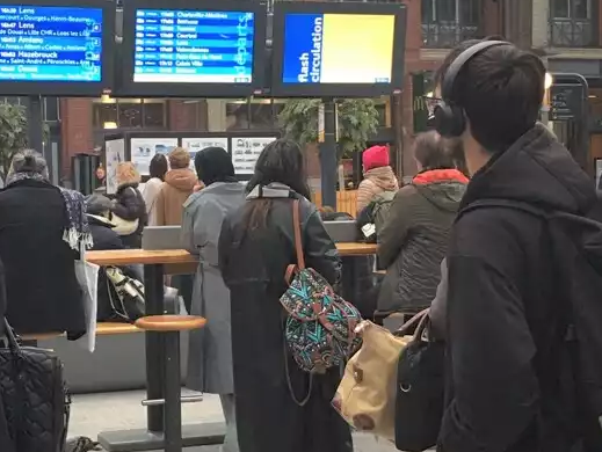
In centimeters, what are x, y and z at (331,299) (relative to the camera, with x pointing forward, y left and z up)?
(437, -11, -28)

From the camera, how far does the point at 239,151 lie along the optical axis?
16281 mm

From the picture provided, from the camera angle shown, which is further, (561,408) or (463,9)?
(463,9)

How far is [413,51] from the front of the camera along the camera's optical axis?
28304 millimetres

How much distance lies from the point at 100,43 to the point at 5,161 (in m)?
14.1

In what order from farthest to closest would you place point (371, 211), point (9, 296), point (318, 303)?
point (371, 211), point (9, 296), point (318, 303)

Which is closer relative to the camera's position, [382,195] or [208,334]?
[208,334]

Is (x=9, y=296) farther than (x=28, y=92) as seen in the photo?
No

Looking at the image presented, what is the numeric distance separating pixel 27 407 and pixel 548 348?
1.15m

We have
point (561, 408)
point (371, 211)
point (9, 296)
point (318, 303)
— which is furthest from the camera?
point (371, 211)

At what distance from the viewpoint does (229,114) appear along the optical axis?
2823 centimetres

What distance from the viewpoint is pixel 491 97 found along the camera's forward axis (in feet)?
7.87

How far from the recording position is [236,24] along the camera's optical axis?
10.1 m

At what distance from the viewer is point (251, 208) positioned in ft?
15.8

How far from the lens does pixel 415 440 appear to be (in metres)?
2.50

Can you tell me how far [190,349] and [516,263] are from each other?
4.08m

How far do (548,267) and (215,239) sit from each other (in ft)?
12.2

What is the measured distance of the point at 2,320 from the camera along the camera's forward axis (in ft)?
7.84

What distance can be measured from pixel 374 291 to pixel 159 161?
4.40m

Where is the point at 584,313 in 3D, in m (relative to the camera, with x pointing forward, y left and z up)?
(2.21, -0.53, -0.17)

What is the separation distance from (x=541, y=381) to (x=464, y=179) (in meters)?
3.35

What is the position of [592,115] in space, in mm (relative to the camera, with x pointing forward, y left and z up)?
(29335, -7280, 2791)

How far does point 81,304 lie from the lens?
5865 mm
